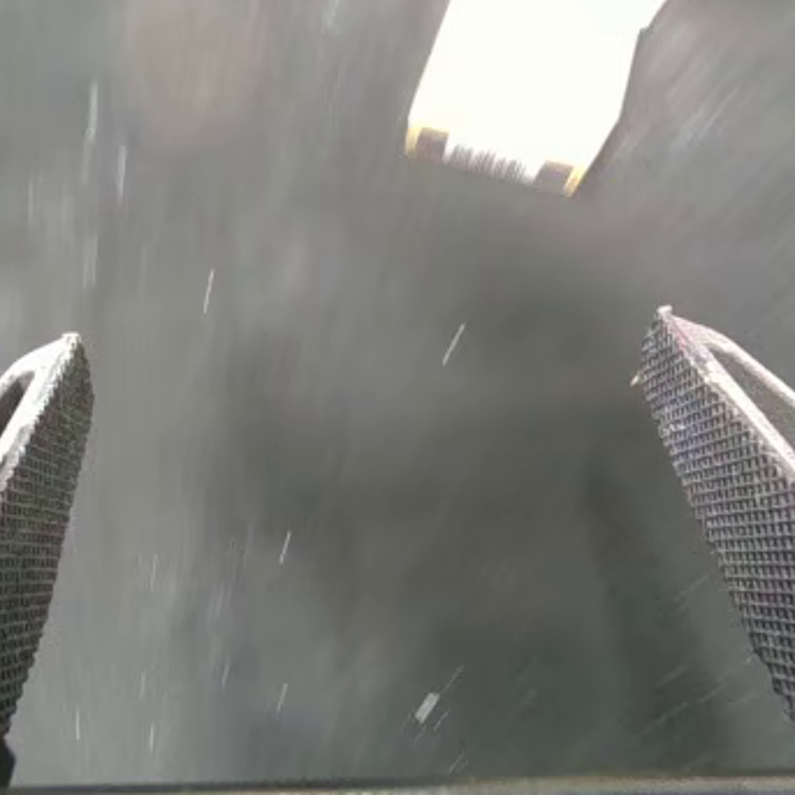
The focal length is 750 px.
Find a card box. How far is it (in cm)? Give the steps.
Location: (529, 66)
Edge pixels: (444, 20), (624, 88)
Size in the image = sqrt((624 - 444)^2 + (88 - 20)^2) = 192 px
Real size ≈ 6.6 cm
Distance from the camera = focal length * real size / size in the image = 750 * 6.6 / 192 = 25.8 cm
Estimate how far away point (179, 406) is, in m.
0.219
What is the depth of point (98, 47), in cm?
27.9
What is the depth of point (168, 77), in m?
0.272
